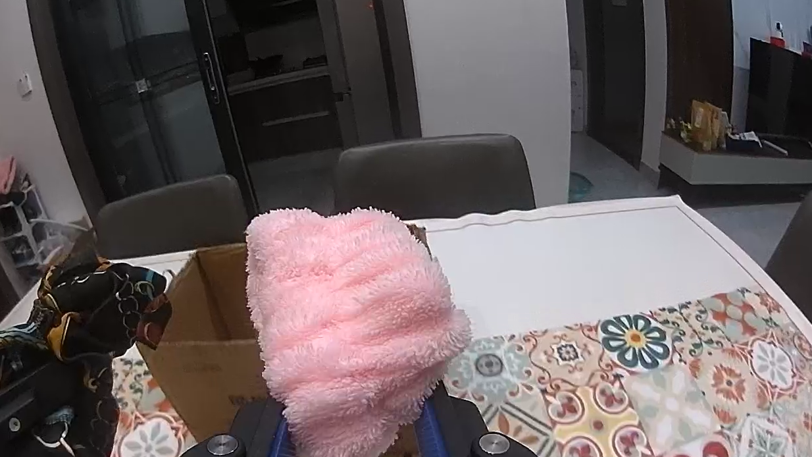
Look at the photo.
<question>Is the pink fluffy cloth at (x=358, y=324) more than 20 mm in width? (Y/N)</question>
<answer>Y</answer>
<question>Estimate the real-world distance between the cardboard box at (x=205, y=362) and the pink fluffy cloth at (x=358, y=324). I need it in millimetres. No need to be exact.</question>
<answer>218</answer>
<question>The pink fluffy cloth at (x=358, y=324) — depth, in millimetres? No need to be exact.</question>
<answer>97</answer>
